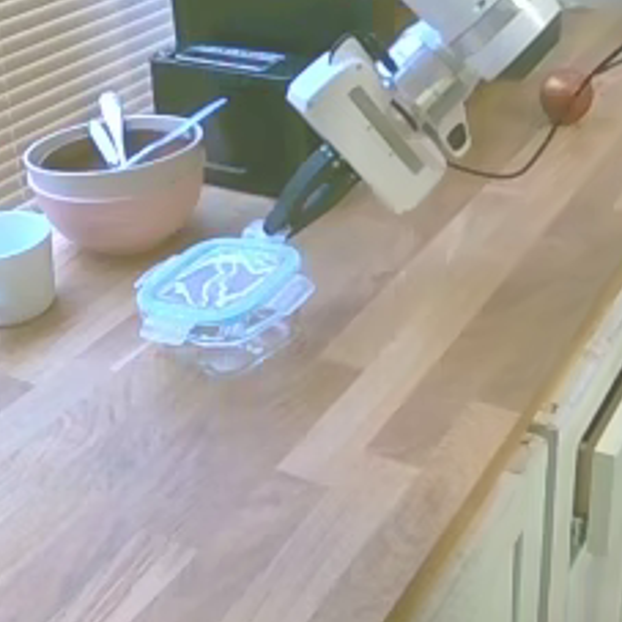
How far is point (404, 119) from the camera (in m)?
1.00
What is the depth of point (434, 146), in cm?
104.1
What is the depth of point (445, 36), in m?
0.92
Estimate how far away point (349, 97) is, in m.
0.97
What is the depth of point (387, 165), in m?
1.04
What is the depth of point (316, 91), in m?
0.95
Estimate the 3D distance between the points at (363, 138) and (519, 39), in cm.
17.9
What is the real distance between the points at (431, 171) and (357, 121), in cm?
11.5
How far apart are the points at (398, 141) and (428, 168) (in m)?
0.05
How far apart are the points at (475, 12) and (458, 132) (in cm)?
17.2
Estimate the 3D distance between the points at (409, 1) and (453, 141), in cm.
17.9
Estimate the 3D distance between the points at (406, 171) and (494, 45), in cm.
18.9
